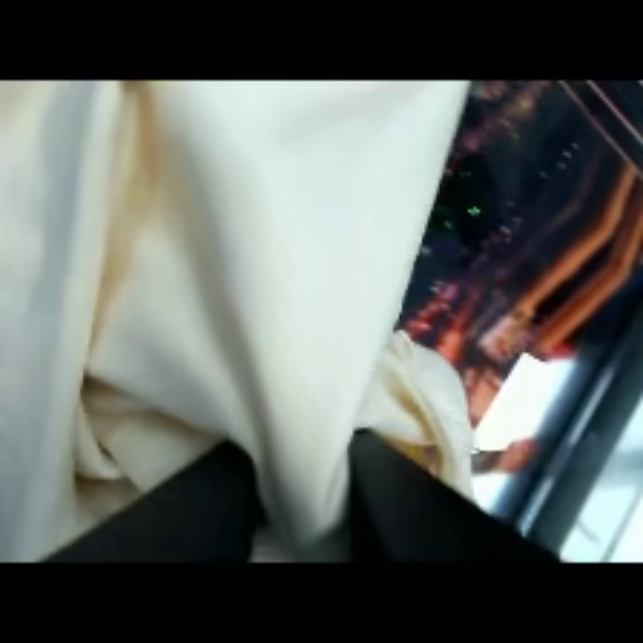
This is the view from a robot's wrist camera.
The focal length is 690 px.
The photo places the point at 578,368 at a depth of 43.1 cm.
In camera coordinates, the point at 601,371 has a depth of 44.0 cm.
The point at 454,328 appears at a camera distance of 38.5 cm.
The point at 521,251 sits 40.1 cm from the camera.
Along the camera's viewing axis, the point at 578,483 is 43.6 cm out.
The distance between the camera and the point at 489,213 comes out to 38.8 cm.
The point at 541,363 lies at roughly 41.7 cm from the camera.
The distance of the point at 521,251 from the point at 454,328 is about 6.4 cm.
